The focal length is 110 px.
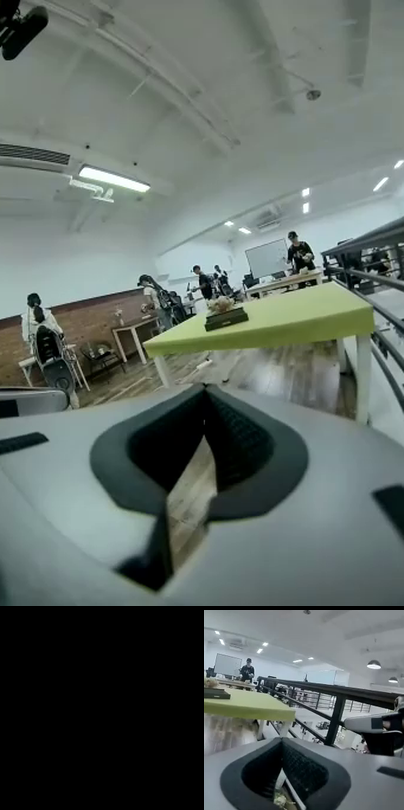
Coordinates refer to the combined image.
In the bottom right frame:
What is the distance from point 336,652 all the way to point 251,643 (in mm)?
4283

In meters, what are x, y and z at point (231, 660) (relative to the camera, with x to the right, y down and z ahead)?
(-3.006, -2.007, 3.571)

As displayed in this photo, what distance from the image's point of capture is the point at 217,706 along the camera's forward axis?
54.9cm

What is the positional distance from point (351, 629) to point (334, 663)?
1.52m

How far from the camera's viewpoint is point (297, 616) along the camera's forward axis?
2.81 m

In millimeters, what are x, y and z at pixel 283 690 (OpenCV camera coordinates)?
(-963, -932, 5060)

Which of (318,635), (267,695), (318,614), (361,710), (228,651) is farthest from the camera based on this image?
(361,710)

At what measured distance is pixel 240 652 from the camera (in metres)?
4.63

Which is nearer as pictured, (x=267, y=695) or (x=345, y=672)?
(x=267, y=695)

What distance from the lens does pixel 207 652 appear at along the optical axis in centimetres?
365.5

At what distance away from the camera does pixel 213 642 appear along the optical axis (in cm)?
356.9

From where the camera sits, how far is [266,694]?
1407mm

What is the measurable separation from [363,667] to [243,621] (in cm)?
592.0

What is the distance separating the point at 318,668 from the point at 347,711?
2.87 meters

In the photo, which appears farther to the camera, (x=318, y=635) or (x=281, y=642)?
(x=318, y=635)

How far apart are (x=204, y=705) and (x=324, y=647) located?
4.27m

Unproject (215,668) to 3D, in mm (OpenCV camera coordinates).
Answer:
(-3493, -1574, 3200)

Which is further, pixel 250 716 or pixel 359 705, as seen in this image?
pixel 359 705

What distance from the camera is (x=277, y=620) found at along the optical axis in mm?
2557

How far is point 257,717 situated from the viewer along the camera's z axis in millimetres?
737

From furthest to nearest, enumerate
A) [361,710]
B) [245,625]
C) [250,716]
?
[361,710], [245,625], [250,716]

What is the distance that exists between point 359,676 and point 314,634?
3.54 meters

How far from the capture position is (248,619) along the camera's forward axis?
211.1 centimetres
